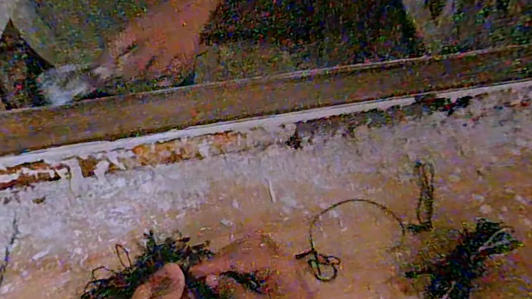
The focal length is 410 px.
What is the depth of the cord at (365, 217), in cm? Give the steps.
Opposite edges: (295, 257), (435, 187)
Real size ≈ 22.8 cm
Size in the image = √((435 - 295)² + (257 - 187)²) = 157 px
Depth = focal length · real size / size in the image = 410 · 22.8 / 157 = 59.5 cm
